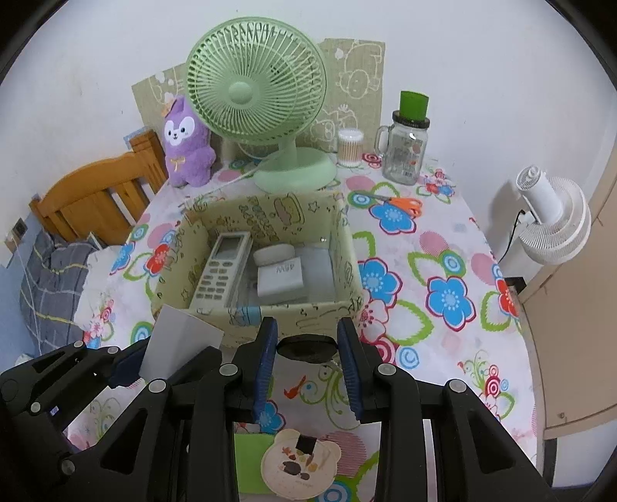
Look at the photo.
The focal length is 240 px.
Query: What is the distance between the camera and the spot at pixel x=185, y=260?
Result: Estimated at 252 mm.
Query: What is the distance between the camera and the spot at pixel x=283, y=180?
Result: Estimated at 437 mm.
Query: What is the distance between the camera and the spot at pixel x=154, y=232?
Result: Estimated at 404 mm.
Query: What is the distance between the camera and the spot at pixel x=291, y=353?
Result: Estimated at 126 mm.
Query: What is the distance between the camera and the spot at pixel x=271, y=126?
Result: Estimated at 298 mm.
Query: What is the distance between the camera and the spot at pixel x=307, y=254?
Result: Estimated at 329 mm.
